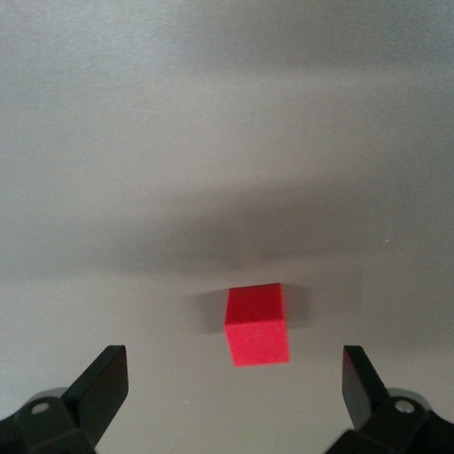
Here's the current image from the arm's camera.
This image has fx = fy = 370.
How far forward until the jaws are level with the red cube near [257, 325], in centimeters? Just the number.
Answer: 4.0
